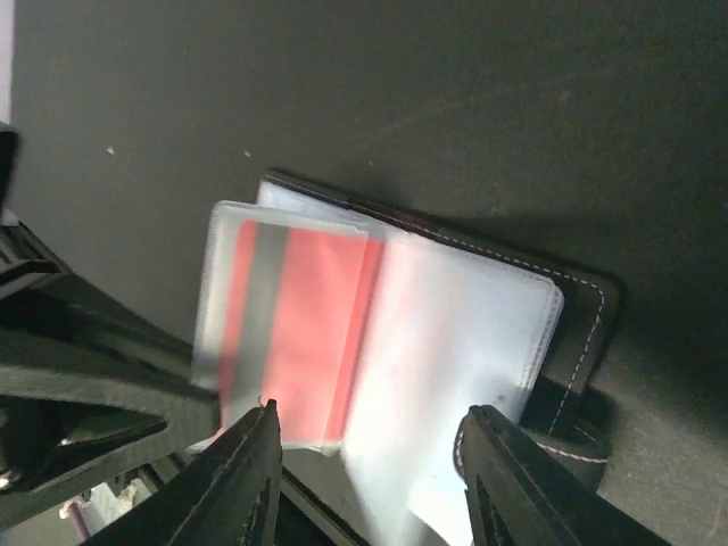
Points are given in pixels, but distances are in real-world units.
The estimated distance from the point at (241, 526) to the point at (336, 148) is 14.4 cm.
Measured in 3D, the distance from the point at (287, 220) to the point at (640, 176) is 10.4 cm.
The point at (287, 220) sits 14.7 cm from the camera.
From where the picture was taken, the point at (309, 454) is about 20.0 cm away.
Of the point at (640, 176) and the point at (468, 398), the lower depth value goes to the point at (640, 176).
